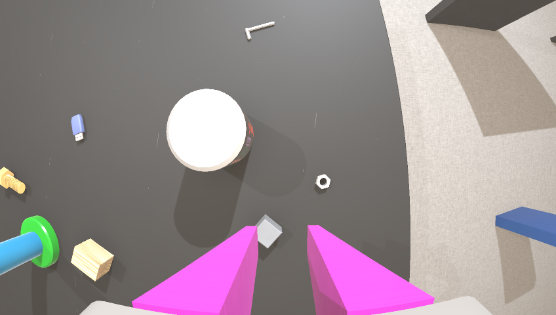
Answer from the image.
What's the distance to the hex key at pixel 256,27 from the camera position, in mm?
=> 336 millimetres from the camera.
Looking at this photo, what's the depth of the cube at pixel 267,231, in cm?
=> That's 32.1 centimetres.
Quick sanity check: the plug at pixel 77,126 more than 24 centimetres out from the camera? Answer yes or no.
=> yes
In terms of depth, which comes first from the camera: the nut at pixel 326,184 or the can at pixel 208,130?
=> The can is in front.
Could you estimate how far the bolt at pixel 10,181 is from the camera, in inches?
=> Somewhere near 12.3 inches.
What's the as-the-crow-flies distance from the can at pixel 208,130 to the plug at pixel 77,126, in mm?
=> I get 252 millimetres.
